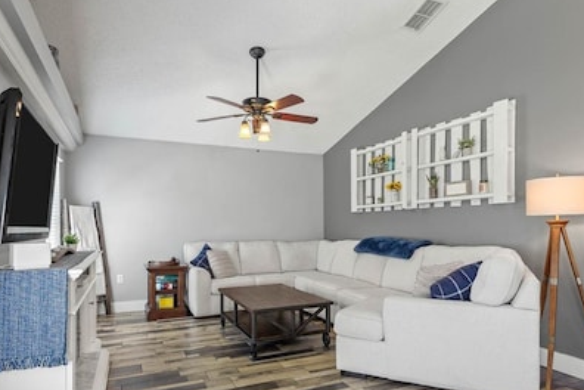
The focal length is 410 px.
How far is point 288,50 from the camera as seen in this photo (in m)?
4.07

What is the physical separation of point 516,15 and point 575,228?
1891 millimetres

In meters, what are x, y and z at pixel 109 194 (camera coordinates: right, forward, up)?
(-2.39, 5.48, -0.01)

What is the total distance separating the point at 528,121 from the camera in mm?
3393

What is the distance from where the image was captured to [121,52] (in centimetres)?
383

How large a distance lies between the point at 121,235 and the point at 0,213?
140 inches

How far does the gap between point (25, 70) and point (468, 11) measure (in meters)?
3.65

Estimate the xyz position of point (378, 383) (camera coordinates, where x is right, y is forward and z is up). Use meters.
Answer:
(0.62, 2.80, -1.34)

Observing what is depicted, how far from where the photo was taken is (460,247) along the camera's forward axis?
3.82 m

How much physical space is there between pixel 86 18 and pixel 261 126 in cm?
158

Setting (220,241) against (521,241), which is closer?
(521,241)

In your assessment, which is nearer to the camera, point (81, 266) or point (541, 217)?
point (81, 266)

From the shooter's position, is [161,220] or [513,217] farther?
[161,220]

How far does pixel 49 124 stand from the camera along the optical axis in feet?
13.0

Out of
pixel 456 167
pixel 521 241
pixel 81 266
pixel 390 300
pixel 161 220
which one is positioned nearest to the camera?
pixel 81 266

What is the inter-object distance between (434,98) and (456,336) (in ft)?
9.13

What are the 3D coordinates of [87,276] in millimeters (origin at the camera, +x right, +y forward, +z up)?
(-1491, 3016, -607)

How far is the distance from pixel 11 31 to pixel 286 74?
263 centimetres

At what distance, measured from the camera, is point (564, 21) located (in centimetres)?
316

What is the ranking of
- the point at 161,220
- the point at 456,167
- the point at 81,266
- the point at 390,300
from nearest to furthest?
1. the point at 81,266
2. the point at 390,300
3. the point at 456,167
4. the point at 161,220

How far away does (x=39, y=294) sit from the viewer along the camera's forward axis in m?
1.96

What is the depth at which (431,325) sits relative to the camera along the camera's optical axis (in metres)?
2.63

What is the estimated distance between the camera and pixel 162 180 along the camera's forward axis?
5.76 m
